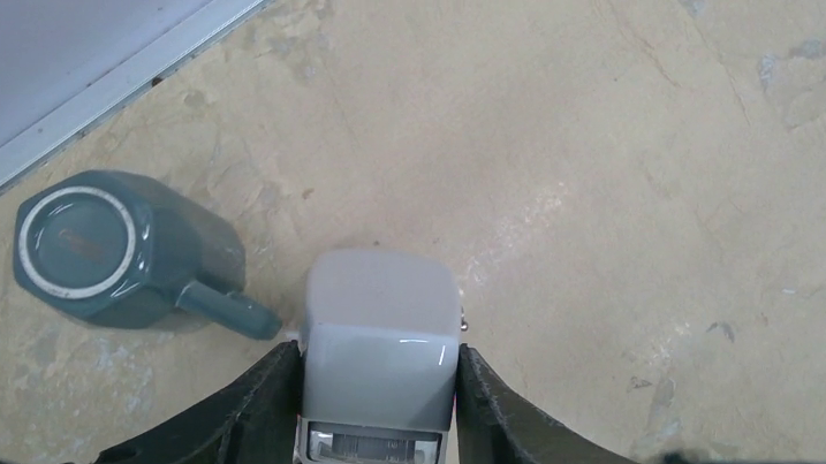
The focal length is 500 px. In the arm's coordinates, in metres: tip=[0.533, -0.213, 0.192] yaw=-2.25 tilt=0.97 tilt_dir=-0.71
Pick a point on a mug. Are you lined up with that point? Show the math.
Mug: at (127, 255)
Spot straight below the gripper: (378, 354)
Offset right in the image ≈ -0.105 m
Offset up in the image ≈ 0.038 m
Image right, in the arm's axes = (cos(yaw), sin(yaw)) = (cos(-2.25), sin(-2.25)) = (-0.628, -0.778)
Image up, in the arm's axes = (-sin(yaw), cos(yaw)) = (0.778, -0.628)
Move = offset right · image right + offset up · image up = -0.105 · (-0.628, -0.778) + 0.038 · (0.778, -0.628) = (0.096, 0.058) m
New position = tip + move = (0.533, -0.213) + (0.096, 0.058) = (0.629, -0.155) m
Distance to move = √(0.096² + 0.058²) = 0.112 m
Lined up (within 0.02 m)? 0.112 ≥ 0.02, so no
